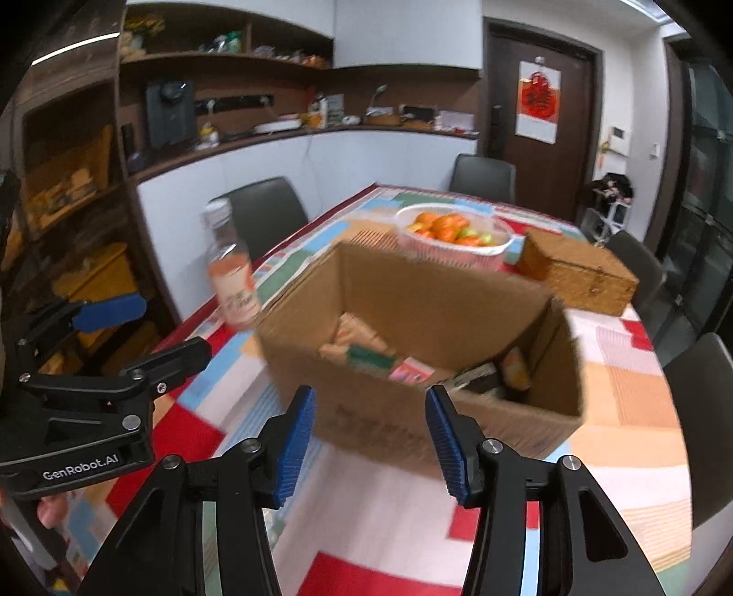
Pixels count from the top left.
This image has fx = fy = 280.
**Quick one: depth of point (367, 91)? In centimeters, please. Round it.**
About 169 centimeters.

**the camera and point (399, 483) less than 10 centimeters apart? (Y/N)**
N

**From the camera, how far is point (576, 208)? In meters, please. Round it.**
Maybe 1.72 meters.

